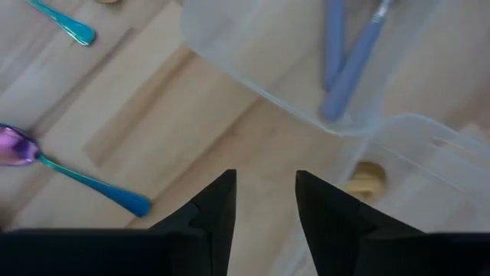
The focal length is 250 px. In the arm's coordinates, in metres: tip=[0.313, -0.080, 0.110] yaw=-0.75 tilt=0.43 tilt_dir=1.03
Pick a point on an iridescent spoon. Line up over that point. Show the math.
Iridescent spoon: at (21, 152)
Spot straight below the gripper: (270, 170)
Offset right in the picture ~ -0.261 m
Offset up in the picture ~ 0.018 m
Picture right, in the arm's axes = (cos(yaw), sin(yaw)) = (cos(-0.75), sin(-0.75)) = (0.732, -0.682)
Picture up, in the arm's axes = (-sin(yaw), cos(yaw)) = (0.682, 0.732)
Move = offset right * picture right + offset up * picture up = -0.261 * (0.732, -0.682) + 0.018 * (0.682, 0.732) = (-0.179, 0.191) m
Target = tip + move = (0.313, -0.080) + (-0.179, 0.191) = (0.134, 0.111) m
Length of the move = sqrt((-0.179)**2 + 0.191**2) = 0.262 m
Lined up before the move (within 0.02 m)? 0.262 >= 0.02, so no
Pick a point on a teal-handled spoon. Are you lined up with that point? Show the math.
Teal-handled spoon: at (82, 33)
Spot straight below the gripper: (270, 170)
Offset right in the picture ~ -0.192 m
Offset up in the picture ~ 0.140 m
Picture right, in the arm's axes = (cos(yaw), sin(yaw)) = (cos(-0.75), sin(-0.75)) = (0.732, -0.682)
Picture up, in the arm's axes = (-sin(yaw), cos(yaw)) = (0.682, 0.732)
Move = offset right * picture right + offset up * picture up = -0.192 * (0.732, -0.682) + 0.140 * (0.682, 0.732) = (-0.045, 0.233) m
Target = tip + move = (0.313, -0.080) + (-0.045, 0.233) = (0.268, 0.153) m
Length of the move = sqrt((-0.045)**2 + 0.233**2) = 0.237 m
Lined up (within 0.02 m)? 0.237 >= 0.02, so no
